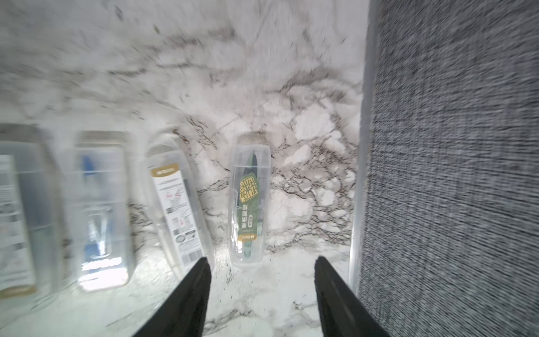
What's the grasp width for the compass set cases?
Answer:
0.045 metres
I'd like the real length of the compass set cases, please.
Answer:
0.136 metres
